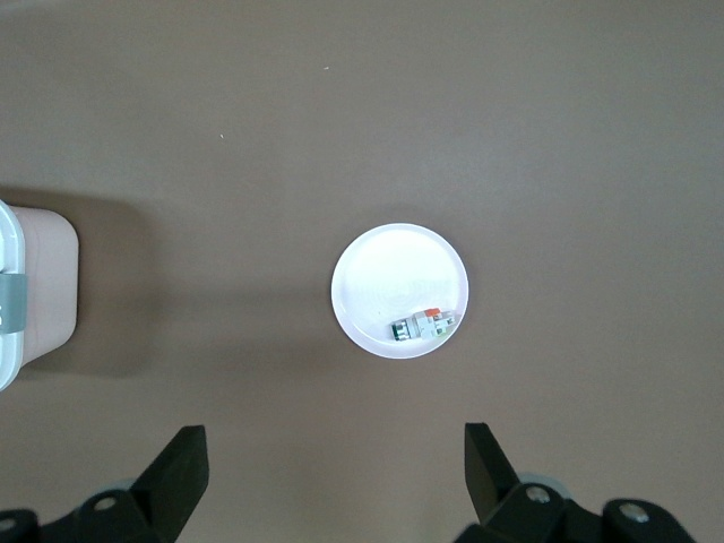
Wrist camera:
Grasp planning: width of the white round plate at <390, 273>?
18.4cm.

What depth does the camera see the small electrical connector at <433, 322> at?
58.0cm.

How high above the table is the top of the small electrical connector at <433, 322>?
3.1cm.

